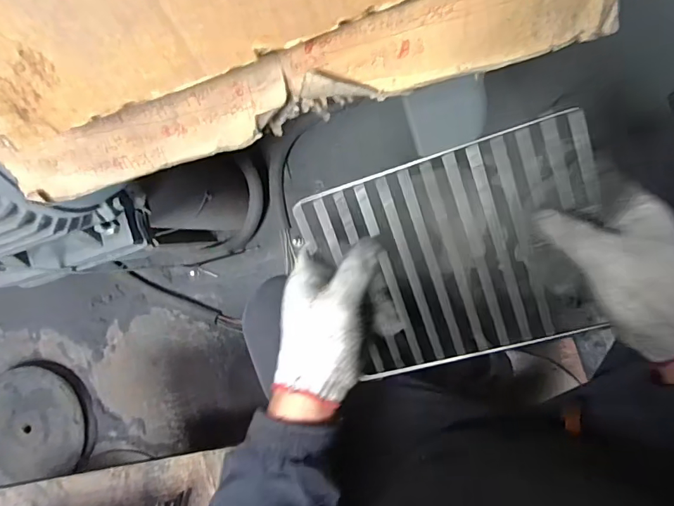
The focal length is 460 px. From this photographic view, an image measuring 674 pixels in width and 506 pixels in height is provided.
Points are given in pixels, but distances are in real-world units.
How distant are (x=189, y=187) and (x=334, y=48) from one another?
0.56 meters

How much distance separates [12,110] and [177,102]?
76 millimetres

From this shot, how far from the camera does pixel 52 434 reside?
1140 millimetres

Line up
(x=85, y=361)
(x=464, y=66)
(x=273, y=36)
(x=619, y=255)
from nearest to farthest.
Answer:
1. (x=273, y=36)
2. (x=464, y=66)
3. (x=619, y=255)
4. (x=85, y=361)

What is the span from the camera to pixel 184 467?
1.767 feet

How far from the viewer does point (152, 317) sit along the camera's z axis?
3.674 feet

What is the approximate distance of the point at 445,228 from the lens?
39.8 cm

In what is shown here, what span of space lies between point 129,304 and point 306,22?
105.6 cm

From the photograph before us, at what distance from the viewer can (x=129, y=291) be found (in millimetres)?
1119

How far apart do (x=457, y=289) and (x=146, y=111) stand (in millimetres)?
282

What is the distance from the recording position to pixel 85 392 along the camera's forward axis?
1146 millimetres

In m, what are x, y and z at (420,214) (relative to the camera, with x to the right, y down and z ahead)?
(0.074, -0.034, 0.400)

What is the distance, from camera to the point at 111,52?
0.21 meters

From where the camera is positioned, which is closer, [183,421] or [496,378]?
[496,378]

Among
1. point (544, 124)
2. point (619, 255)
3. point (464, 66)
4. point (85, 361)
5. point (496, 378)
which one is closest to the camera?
point (464, 66)

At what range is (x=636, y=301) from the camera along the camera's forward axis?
30.8 cm

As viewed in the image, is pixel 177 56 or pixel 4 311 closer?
pixel 177 56

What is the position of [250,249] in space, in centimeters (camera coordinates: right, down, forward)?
(-19.0, -0.8, 103.5)

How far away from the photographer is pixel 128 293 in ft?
3.69

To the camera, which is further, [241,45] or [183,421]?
[183,421]

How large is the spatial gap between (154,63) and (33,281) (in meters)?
0.48

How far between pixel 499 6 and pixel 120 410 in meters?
1.22

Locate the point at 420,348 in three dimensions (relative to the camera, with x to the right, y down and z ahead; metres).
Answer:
(0.080, 0.090, 0.430)
